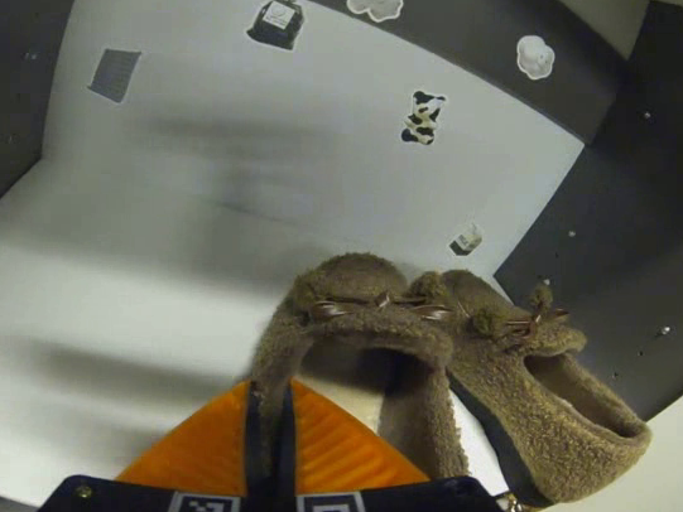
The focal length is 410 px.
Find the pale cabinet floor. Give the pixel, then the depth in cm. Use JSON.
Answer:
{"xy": [121, 280], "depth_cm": 20.5}

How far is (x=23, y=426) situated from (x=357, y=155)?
0.957 ft

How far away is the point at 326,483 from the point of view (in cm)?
8.3

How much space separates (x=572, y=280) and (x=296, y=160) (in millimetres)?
297

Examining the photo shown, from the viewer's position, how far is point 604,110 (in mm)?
333

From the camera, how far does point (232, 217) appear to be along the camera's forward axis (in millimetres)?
309

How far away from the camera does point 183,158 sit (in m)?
0.268

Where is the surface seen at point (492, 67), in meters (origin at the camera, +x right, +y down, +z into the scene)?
(0.128, -0.162, 0.273)

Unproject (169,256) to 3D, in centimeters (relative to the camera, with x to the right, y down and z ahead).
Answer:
(-10.9, 0.2, 24.2)

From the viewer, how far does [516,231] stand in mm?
425

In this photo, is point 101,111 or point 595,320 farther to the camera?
point 595,320

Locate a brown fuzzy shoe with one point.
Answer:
(355,343)

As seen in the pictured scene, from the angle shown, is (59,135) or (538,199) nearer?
(59,135)

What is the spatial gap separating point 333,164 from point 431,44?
0.422ft

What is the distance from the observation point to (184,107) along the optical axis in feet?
0.785

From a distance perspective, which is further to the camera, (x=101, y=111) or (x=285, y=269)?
(x=285, y=269)

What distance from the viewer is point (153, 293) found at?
21.2cm

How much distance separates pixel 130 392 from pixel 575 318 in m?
0.372

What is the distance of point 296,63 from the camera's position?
237 mm
